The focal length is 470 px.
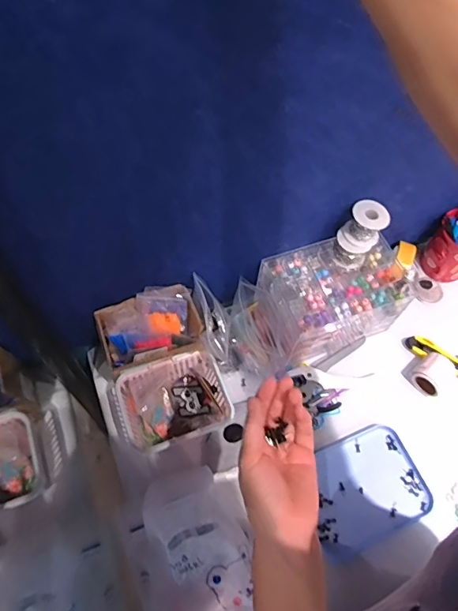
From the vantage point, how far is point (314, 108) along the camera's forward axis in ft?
1.652

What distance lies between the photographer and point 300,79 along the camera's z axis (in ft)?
1.520

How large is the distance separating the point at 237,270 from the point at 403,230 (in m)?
0.349

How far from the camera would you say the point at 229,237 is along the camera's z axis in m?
0.655

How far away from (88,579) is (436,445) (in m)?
0.564

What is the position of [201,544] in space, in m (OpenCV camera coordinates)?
(-0.036, 0.313, 0.615)

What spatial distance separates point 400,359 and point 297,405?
0.464 meters

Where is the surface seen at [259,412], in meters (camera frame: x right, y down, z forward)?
(0.029, 0.102, 0.445)

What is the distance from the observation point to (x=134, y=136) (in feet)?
1.423

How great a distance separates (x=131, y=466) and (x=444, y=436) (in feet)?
1.687

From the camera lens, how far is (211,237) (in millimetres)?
638

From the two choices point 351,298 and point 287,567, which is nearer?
point 287,567

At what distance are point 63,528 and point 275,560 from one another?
1.267 ft

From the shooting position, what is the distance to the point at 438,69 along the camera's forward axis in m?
0.283

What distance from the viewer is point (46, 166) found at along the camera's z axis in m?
0.425

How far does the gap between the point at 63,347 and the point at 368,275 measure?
0.507m

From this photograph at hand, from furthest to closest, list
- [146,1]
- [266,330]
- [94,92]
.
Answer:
1. [266,330]
2. [94,92]
3. [146,1]

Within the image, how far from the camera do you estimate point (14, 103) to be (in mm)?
360

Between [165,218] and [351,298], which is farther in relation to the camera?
[351,298]

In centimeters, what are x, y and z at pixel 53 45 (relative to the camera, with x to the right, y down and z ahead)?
(-12.6, -18.6, 33.5)

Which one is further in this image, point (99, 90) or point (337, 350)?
point (337, 350)

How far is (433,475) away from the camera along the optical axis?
0.748 meters

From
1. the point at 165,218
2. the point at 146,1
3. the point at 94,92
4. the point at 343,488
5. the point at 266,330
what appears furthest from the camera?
the point at 266,330
